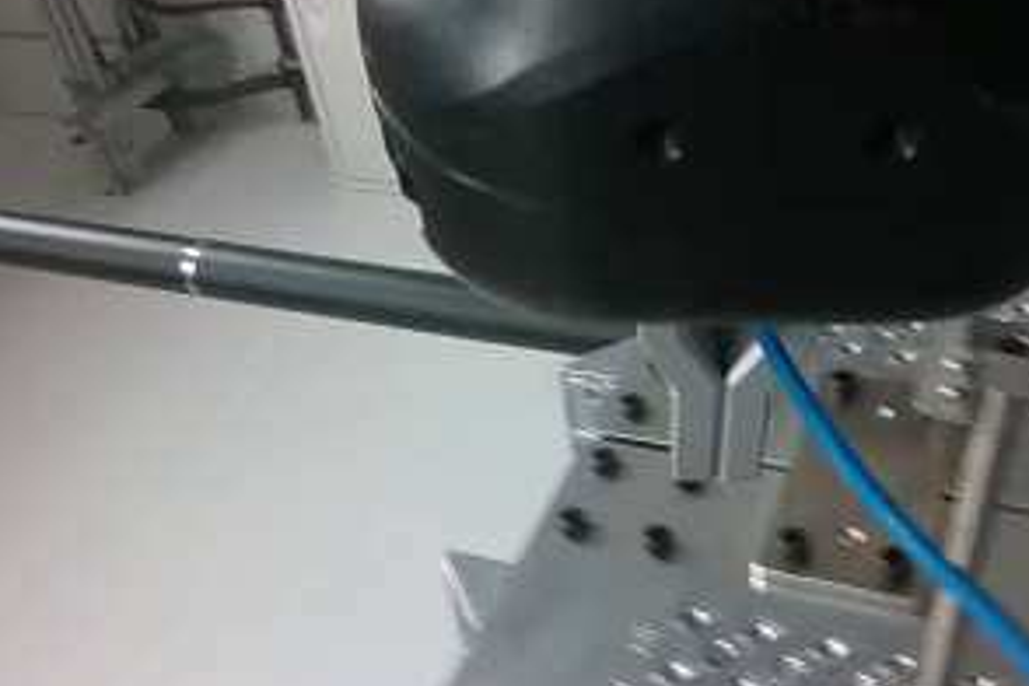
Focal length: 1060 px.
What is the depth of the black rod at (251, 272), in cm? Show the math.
Real size ≈ 2.8 cm
Edges: (247, 304), (256, 248)
Apparent size = √((256 − 247)² + (304 − 248)²) = 57 px
Distance from the camera = focal length × real size / apparent size = 1060 × 2.8 / 57 = 52.1 cm
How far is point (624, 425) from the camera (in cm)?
38.4
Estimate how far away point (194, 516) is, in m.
1.36
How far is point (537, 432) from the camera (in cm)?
142.2
